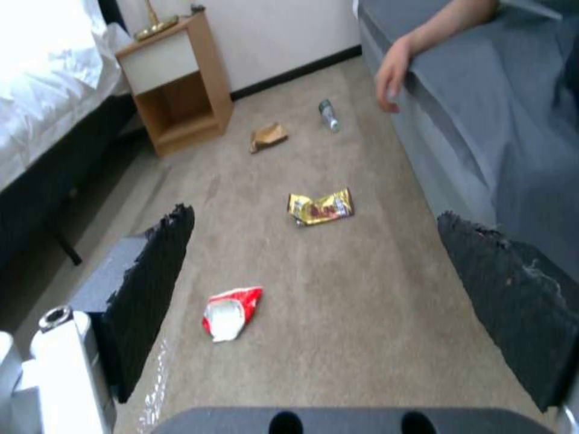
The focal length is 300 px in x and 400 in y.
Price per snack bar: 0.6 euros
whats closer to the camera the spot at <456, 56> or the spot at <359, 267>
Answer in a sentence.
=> The spot at <456, 56> is nearer the lens.
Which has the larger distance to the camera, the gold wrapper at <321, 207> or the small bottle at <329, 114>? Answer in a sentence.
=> The small bottle lies farther out.
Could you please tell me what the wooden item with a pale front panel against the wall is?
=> A bedside table
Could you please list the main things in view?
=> Wrappers, small bottle, nightstand, two beds, person's hand, gripper
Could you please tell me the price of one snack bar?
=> One snack bar costs 0.6 euros.
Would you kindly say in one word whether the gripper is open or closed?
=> Open
